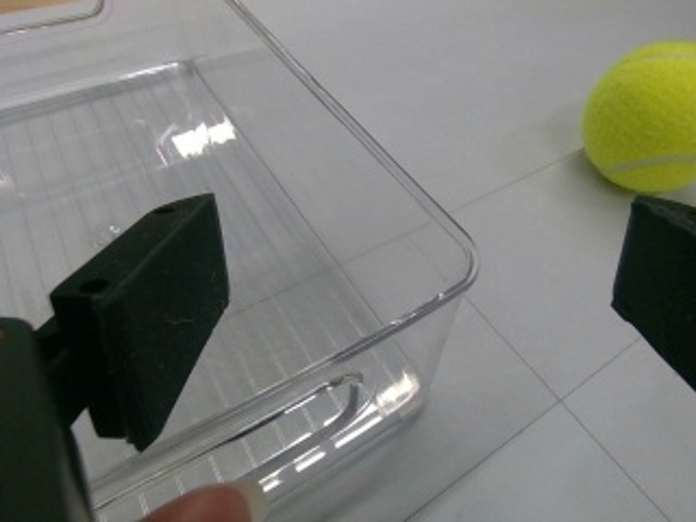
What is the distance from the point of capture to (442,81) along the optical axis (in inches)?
11.21

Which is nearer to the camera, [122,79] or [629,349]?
[629,349]

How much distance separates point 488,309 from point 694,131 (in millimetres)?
112

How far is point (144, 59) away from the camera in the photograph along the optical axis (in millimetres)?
296

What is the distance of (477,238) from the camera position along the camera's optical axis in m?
0.206

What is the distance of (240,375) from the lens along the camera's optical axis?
169mm

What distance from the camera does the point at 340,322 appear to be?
180 mm

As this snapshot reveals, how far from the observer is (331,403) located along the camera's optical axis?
0.515 ft

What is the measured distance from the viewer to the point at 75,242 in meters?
0.208

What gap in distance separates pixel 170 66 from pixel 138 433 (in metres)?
0.272

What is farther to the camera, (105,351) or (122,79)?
(122,79)

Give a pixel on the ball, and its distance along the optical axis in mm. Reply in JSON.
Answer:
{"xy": [664, 116], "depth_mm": 182}

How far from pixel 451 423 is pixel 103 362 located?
0.386 feet

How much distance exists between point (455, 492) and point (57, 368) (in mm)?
118

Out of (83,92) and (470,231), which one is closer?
(470,231)

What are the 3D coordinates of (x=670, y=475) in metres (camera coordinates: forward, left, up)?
(0.143, -0.104, -0.069)

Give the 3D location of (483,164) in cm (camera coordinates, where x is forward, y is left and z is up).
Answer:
(23.7, -7.0, 5.0)

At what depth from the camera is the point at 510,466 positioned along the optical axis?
0.146 meters
